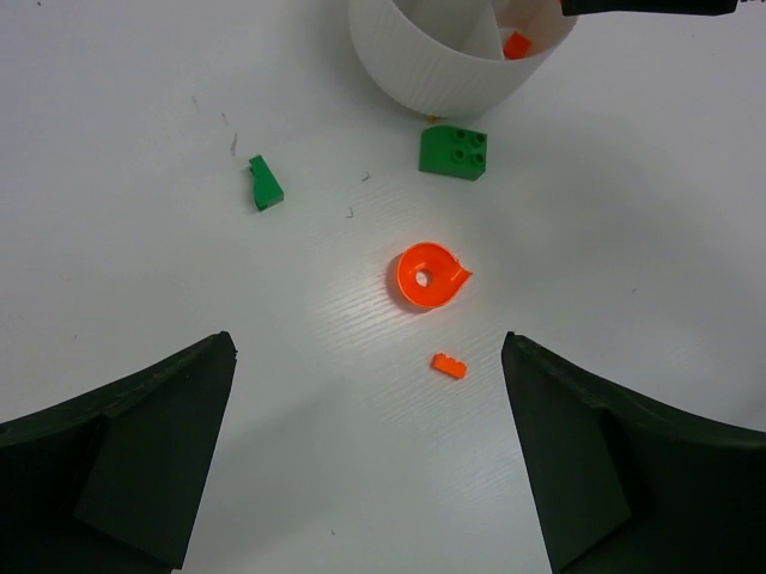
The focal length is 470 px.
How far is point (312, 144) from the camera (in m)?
0.346
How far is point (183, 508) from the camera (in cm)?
11.4
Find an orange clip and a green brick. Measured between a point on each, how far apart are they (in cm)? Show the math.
Orange clip: at (426, 260), depth ≈ 34.1 cm
Green brick: at (453, 152), depth ≈ 34.9 cm
Gap across the image ≈ 8.3 cm
Depth gap = 34.9 − 34.1 = 0.8 cm
Distance = √(gap across the image² + depth gap²) = √(8.3² + 0.8²) = 8.3 cm
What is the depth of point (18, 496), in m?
0.063
